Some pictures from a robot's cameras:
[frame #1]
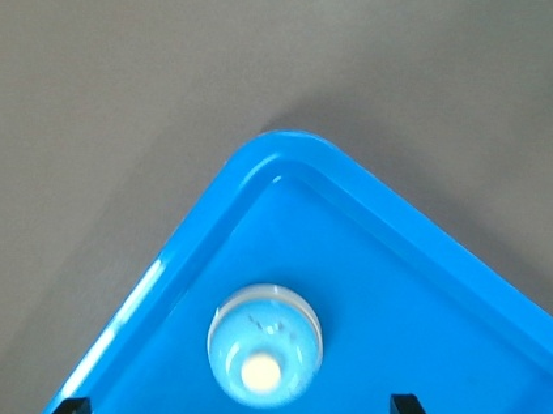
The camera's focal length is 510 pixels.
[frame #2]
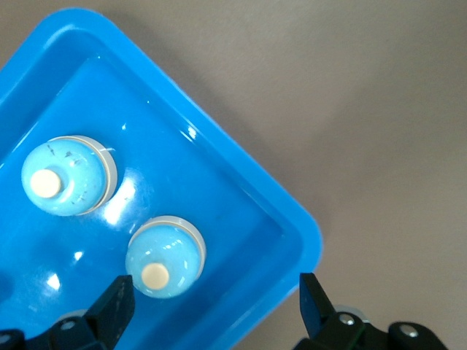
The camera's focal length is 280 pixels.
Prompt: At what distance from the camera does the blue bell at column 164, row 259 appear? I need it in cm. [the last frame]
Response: 20.3 centimeters.

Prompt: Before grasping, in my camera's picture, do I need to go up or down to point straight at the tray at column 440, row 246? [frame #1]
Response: Up.

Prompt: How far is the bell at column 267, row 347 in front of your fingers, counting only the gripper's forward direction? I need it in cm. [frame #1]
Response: 8.5 centimeters.

